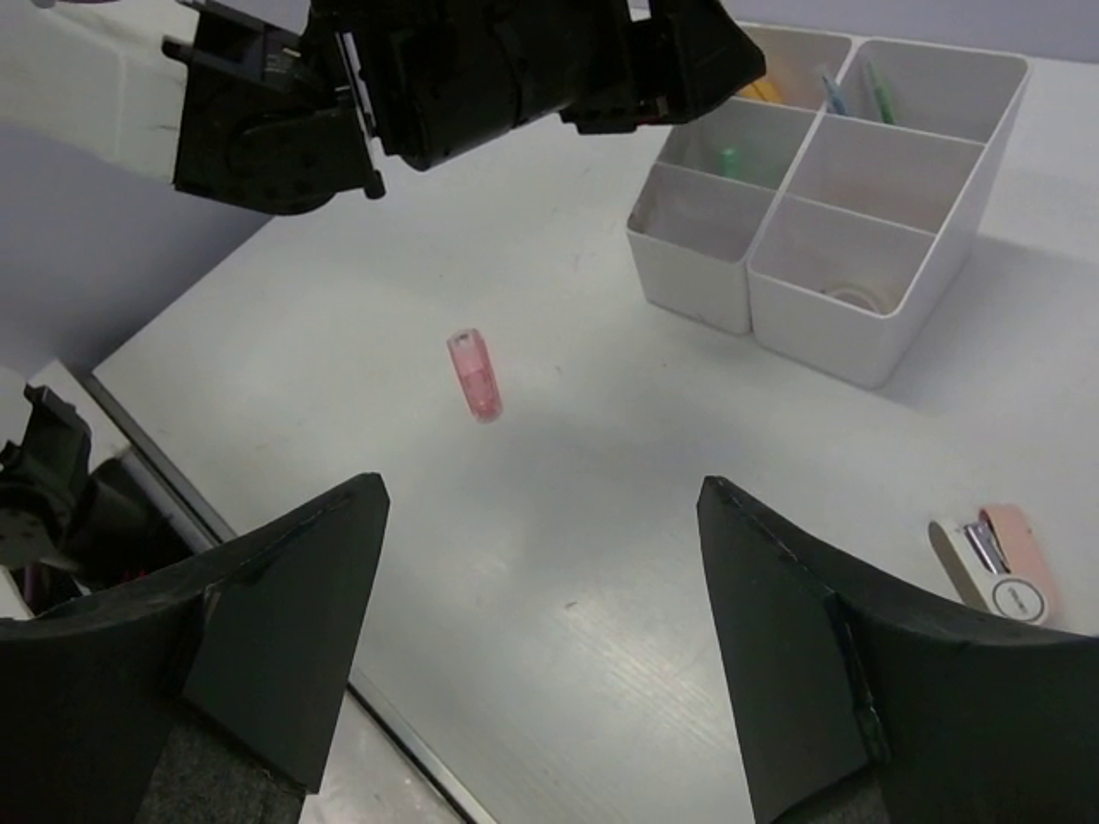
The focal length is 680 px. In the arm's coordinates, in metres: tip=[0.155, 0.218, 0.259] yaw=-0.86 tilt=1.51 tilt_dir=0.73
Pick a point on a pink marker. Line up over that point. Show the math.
Pink marker: pixel (467, 347)
Where the gripper would land: (696, 724)
Offset right in the image ~ -0.142 m
Offset up in the image ~ 0.271 m
Image right, in the arm's axes = (cos(yaw), sin(yaw)) = (cos(-0.86), sin(-0.86)) = (0.652, -0.758)
Image up, in the arm's axes = (-sin(yaw), cos(yaw)) = (0.758, 0.652)
Move = offset right * image right + offset up * image up = -0.142 * (0.652, -0.758) + 0.271 * (0.758, 0.652) = (0.113, 0.284) m
New position = tip + move = (0.155, 0.218) + (0.113, 0.284) = (0.268, 0.502) m
Distance to move = sqrt(0.113**2 + 0.284**2) = 0.306 m
Lined up before the move (within 0.02 m)? 0.306 >= 0.02, so no
